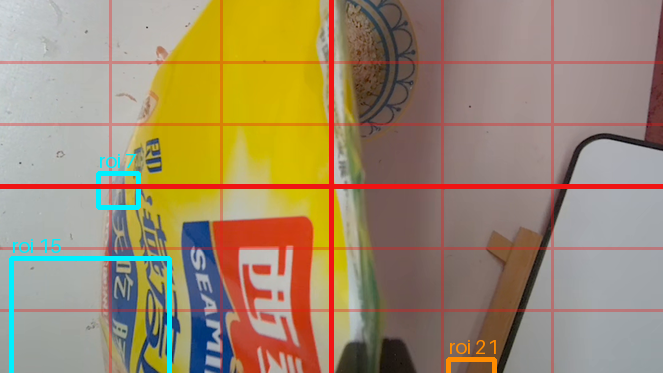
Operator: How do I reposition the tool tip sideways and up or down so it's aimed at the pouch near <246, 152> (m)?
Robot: 0.040 left, then 0.024 up
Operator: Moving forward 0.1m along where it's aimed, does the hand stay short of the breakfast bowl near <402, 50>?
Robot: yes
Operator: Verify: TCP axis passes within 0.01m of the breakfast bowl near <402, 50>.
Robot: no
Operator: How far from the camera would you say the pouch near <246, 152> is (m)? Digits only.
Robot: 0.131
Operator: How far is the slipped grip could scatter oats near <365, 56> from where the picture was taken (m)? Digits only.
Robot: 0.319
